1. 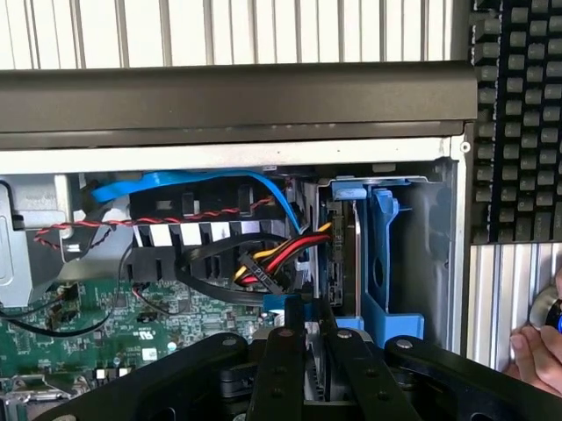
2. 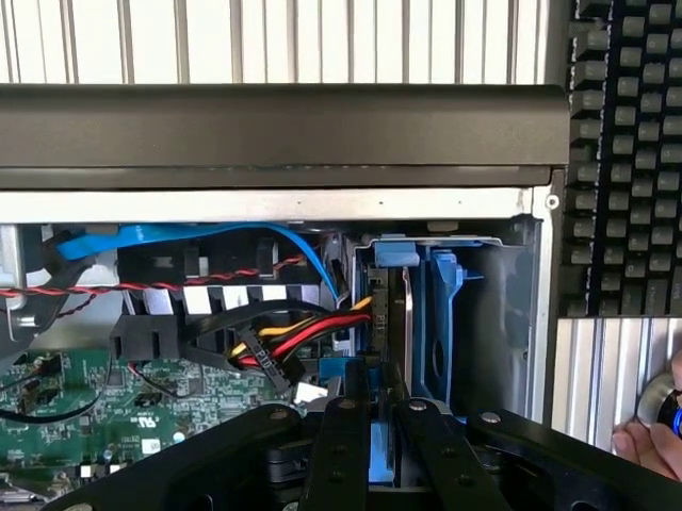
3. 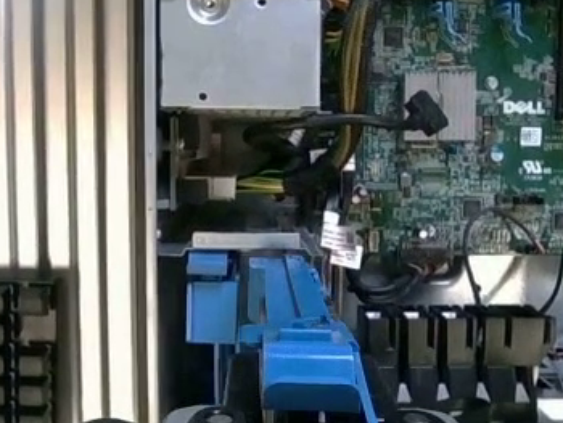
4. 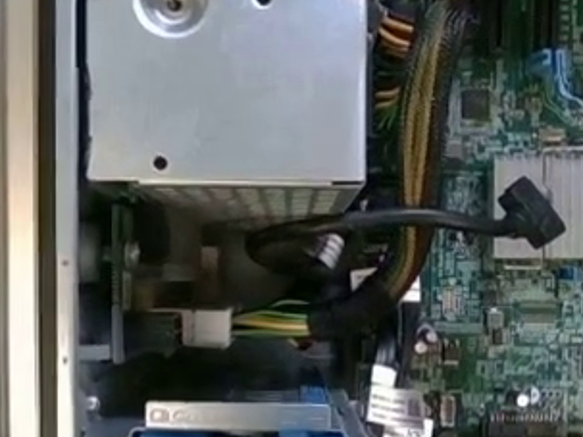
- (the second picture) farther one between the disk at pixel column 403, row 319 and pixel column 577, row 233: pixel column 577, row 233
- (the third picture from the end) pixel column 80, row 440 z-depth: 31.3 cm
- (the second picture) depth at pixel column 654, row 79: 28.2 cm
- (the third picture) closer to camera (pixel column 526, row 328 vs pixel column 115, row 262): pixel column 526, row 328
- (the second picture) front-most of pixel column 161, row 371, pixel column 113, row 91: pixel column 113, row 91
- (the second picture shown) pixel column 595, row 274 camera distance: 30.1 cm
